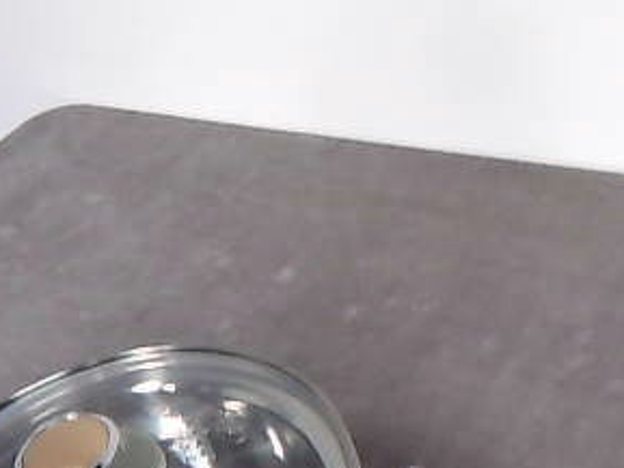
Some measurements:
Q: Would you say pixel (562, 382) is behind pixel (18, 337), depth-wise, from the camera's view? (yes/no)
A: no
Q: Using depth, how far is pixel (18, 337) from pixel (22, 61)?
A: 17.2 in
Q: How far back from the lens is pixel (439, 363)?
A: 26.9 in
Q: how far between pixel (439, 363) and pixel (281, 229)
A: 9.0 in
